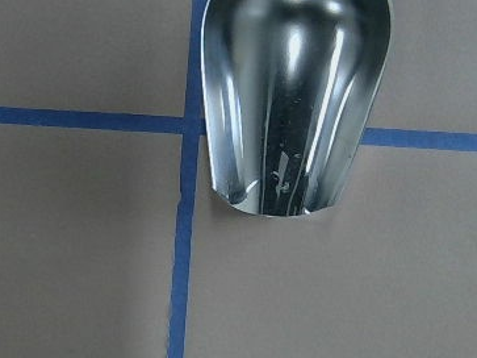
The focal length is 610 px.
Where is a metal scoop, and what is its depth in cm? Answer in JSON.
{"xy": [297, 23], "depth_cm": 31.8}
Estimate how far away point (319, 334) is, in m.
0.353
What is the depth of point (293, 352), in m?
0.355
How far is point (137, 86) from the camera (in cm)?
36.0
